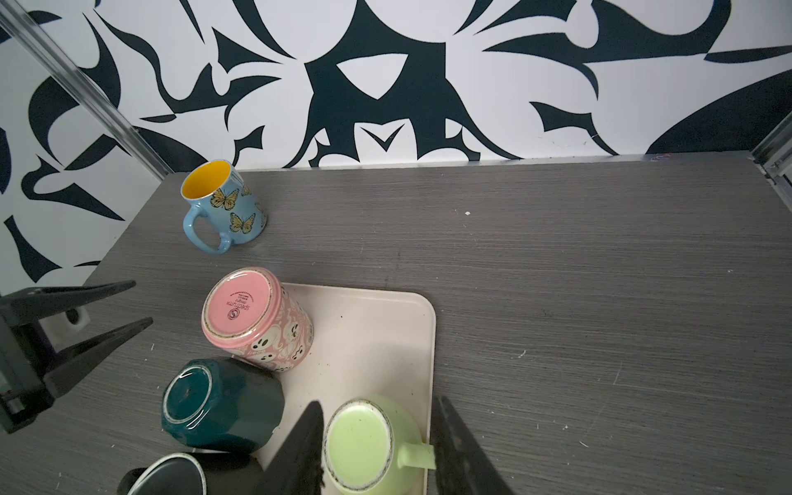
> Based on the photo, which is closer to the gripper's fingertips: the green mug located at column 360, row 445 or the tray located at column 385, row 325?
the green mug
> Quick question: the pink mug located at column 242, row 307 or the blue mug located at column 222, row 205, which is farther from the gripper's fingertips?
the blue mug
